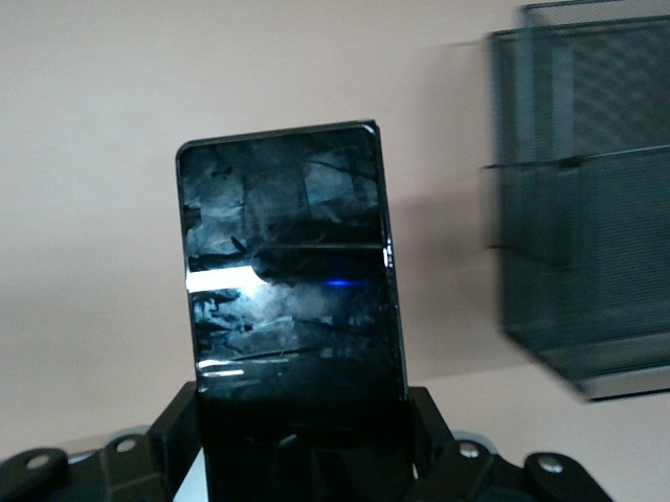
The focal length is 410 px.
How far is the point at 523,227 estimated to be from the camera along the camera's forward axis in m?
0.399

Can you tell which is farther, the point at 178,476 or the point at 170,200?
the point at 170,200

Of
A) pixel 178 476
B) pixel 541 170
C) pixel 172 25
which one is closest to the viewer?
pixel 178 476

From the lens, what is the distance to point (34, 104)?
1.287 feet

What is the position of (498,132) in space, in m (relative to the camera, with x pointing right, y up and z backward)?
(0.174, 0.130, -0.436)

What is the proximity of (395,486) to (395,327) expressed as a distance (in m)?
0.055

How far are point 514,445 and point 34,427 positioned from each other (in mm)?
563

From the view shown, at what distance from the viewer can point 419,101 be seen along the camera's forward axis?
42.4 cm

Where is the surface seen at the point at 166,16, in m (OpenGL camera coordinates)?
(-0.166, 0.230, -0.390)

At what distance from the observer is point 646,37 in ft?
1.412

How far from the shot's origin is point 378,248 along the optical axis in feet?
0.452

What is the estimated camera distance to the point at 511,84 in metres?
0.425

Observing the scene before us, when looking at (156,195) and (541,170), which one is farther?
(156,195)

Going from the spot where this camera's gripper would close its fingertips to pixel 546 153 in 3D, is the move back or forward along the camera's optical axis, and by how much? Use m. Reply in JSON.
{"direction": "forward", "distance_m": 0.183}

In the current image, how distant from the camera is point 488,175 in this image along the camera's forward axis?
0.443 meters

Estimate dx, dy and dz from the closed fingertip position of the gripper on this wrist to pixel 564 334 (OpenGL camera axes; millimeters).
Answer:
(210, -12, -190)

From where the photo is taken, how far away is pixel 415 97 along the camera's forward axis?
0.423m

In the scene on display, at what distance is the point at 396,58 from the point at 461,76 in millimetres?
72

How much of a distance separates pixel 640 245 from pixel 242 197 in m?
0.500

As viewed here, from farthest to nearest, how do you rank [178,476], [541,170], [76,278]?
[76,278]
[541,170]
[178,476]

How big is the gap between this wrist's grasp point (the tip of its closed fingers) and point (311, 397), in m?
0.028

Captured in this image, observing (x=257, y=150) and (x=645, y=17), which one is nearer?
(x=257, y=150)

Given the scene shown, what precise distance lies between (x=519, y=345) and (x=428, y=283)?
12.1 centimetres

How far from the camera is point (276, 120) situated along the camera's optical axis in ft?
1.361

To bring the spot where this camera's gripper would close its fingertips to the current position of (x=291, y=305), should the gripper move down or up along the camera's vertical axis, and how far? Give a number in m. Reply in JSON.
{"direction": "up", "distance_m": 0.042}

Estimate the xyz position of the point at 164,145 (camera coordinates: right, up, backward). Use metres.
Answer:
(-0.175, 0.108, -0.409)

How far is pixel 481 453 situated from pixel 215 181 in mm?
116
